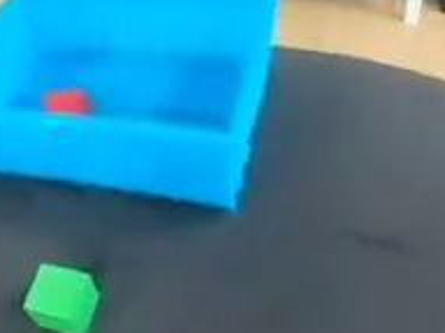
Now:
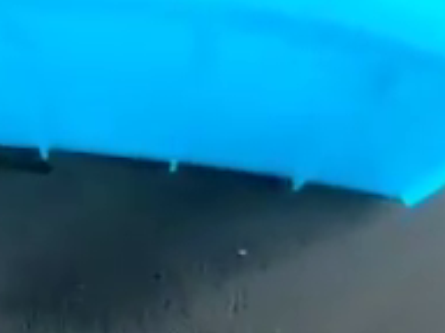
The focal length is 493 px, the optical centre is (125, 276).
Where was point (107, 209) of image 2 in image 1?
[107, 207]
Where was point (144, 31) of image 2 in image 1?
[102, 139]
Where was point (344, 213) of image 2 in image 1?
[204, 215]
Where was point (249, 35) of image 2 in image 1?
[127, 139]
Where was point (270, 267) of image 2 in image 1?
[164, 232]
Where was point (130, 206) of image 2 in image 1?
[115, 207]
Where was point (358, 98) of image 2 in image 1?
[173, 158]
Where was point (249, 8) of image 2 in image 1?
[121, 131]
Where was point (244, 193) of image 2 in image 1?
[161, 205]
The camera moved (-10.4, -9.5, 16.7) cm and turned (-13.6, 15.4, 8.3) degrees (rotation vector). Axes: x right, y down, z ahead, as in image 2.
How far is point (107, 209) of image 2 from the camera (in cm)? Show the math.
Same point in image 1: (107, 207)
Lens distortion: small
Without the rotation = (107, 207) rotated by (13.6, -15.4, -8.3) degrees = (-57, 88)
Parallax in x = -57 - 107 = -164 px
Pixels from centre = -57 - 125 = -182 px
Depth = (focal length * move right - pixels from centre * move ahead) / parallax = (493 * (-10.4) - (-182) * 16.7) / (-164) = (-5127.2 - (-3039.4)) / (-164) = -2087.8 / (-164) = 12.7 cm
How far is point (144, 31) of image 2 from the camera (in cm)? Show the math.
Same point in image 1: (102, 139)
Lens distortion: too large to triangulate
Estimated depth ≈ 7.4 cm
